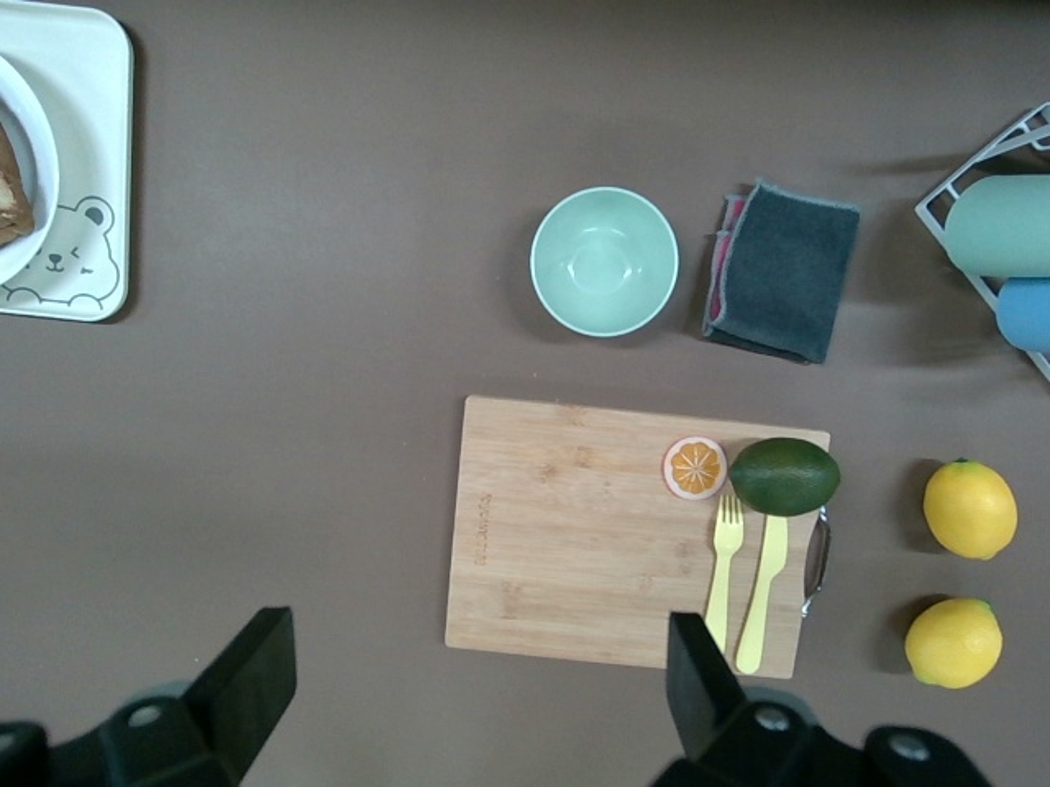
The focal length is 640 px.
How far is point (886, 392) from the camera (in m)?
0.580
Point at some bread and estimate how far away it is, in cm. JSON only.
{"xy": [17, 212], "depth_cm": 53.7}
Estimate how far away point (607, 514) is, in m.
0.581
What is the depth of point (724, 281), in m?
0.544
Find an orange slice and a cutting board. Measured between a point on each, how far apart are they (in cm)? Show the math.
Orange slice: pixel (694, 463), depth ~ 57.1 cm
Cutting board: pixel (578, 550), depth ~ 58.5 cm
Offset across the image ~ 13.2 cm
Depth offset = 58.5 - 57.1 = 1.4 cm
Distance = sqrt(offset across the image**2 + depth offset**2) = sqrt(13.2**2 + 1.4**2) = 13.3 cm
